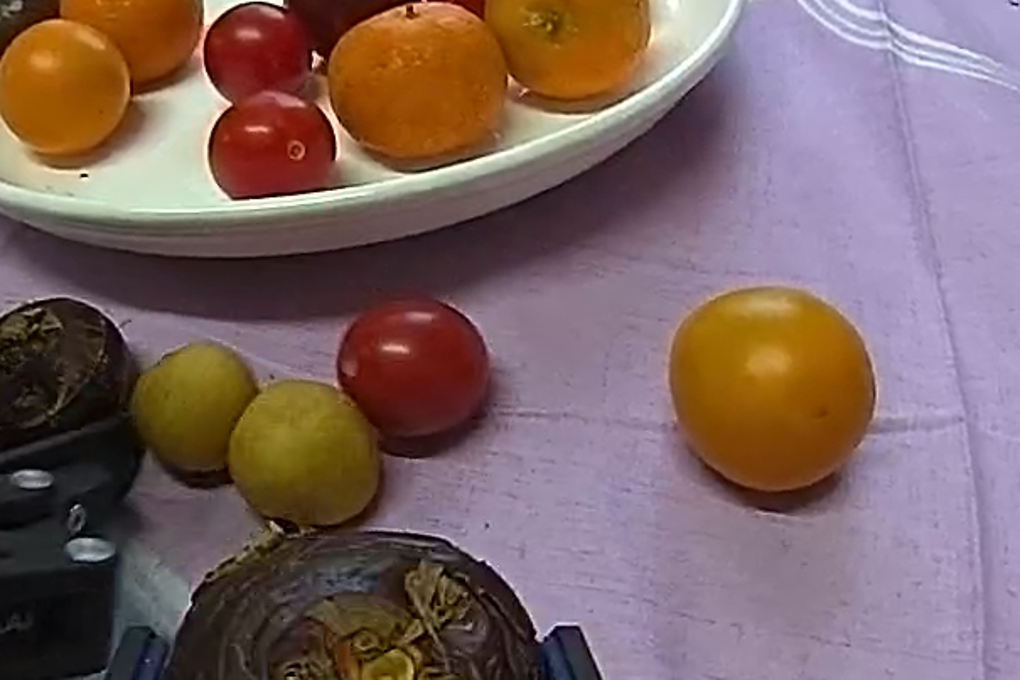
Query: If x increases rightward in the image, is the image x of the red tomato at column 413, row 368 minus the image x of the orange fruit at column 767, row 388 negative or positive?
Result: negative
Query: Knock the red tomato at column 413, row 368 into the orange fruit at column 767, row 388: which way does the orange fruit at column 767, row 388 go on camera, left or right?
Result: right
